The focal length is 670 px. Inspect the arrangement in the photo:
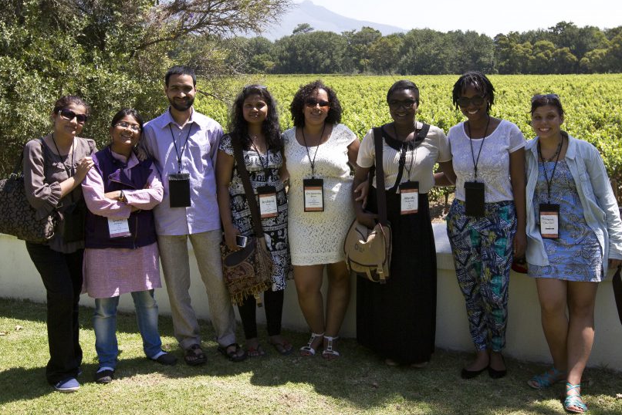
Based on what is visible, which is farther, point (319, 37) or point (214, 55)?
point (319, 37)

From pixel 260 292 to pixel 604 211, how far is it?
6.83 ft

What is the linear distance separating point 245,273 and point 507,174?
1.66 meters

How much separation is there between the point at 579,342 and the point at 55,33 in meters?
8.41

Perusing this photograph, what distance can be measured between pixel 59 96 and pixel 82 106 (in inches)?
224

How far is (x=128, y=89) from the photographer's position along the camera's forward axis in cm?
984

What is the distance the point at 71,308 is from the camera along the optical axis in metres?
3.84

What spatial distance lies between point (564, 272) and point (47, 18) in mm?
8631

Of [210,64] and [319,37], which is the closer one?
[210,64]

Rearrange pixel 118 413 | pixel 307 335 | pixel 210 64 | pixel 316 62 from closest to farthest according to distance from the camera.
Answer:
pixel 118 413 → pixel 307 335 → pixel 210 64 → pixel 316 62

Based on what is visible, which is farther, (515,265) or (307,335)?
(307,335)

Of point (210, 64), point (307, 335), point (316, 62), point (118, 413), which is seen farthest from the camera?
point (316, 62)

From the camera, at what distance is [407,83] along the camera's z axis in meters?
3.84

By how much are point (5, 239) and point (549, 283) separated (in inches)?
168

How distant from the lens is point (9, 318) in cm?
518

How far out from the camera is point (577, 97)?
29.2m

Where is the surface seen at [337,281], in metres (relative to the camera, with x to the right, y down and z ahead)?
(0.17, 0.48, 4.32)

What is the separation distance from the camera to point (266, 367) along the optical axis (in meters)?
4.17

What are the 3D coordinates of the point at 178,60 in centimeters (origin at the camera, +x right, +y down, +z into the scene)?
(-243, -270, 1228)

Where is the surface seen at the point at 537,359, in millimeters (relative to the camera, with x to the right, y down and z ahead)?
(1420, 955, 4176)

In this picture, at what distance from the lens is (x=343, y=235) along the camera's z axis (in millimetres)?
4105

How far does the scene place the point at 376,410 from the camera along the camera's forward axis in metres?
3.58

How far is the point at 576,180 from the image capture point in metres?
3.57
